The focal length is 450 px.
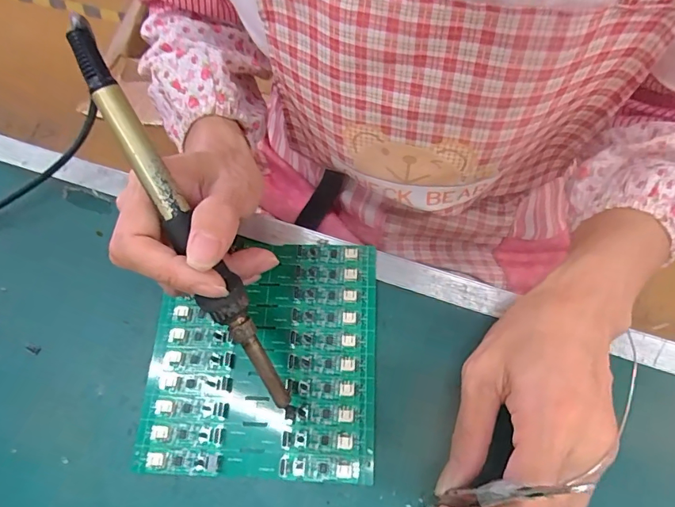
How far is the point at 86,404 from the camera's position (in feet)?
0.879

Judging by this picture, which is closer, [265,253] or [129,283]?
[265,253]

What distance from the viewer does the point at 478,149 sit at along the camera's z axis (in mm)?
279

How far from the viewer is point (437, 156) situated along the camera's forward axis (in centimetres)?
29.2

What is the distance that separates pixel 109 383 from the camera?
0.893 ft

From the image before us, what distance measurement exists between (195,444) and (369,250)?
15.4 cm

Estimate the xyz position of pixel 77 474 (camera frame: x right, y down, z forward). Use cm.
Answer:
(-14.6, 12.4, 25.3)

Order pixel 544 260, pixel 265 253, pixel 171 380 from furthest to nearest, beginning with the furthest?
pixel 544 260 > pixel 171 380 > pixel 265 253

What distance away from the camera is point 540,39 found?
0.219 meters

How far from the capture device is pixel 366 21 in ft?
0.780

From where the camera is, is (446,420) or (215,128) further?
(215,128)

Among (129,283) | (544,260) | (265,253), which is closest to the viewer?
(265,253)

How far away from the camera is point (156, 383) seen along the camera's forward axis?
26.7cm

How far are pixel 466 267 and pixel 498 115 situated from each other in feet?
0.655

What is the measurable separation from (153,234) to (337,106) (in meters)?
0.142

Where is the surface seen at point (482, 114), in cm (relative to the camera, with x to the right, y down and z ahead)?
(8.2, -7.9, 25.6)

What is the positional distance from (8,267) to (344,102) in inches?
9.83

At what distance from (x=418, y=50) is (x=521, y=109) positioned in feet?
0.219

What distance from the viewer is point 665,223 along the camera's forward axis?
10.16 inches

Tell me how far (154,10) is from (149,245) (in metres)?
0.239

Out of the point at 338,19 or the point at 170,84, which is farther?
the point at 170,84

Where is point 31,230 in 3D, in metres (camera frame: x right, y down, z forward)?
(-0.215, -0.016, 0.317)

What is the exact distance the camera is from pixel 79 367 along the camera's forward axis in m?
0.277
